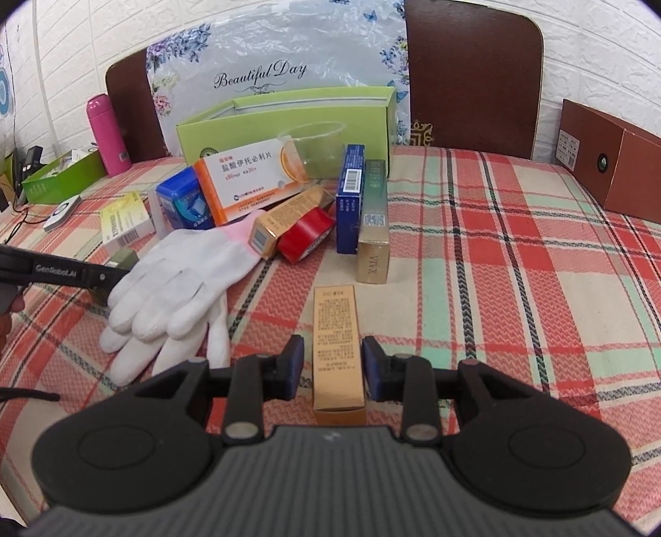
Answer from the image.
What distance separates pixel <528, 86> from the camera (millimeters)?
332 mm

What distance separates pixel <166, 93> from the camera (millimeters)?
464 mm

What distance separates pixel <360, 267> from the camera (millimeters)?
218 mm

